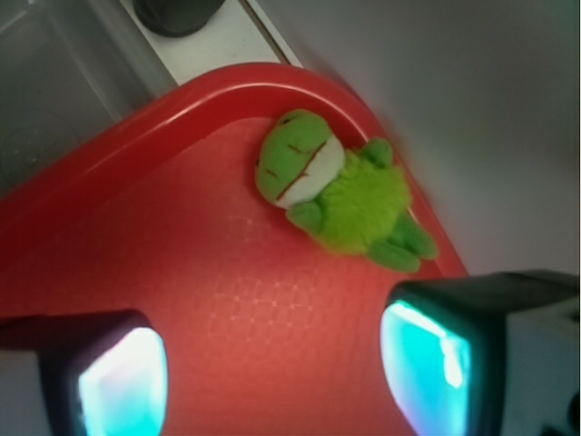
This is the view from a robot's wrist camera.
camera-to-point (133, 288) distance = 11.6 centimetres.
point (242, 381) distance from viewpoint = 12.3 centimetres.
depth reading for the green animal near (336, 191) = 10.3 centimetres.
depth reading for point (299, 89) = 11.4 centimetres.
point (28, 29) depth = 15.8 centimetres.
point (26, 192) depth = 9.6 centimetres.
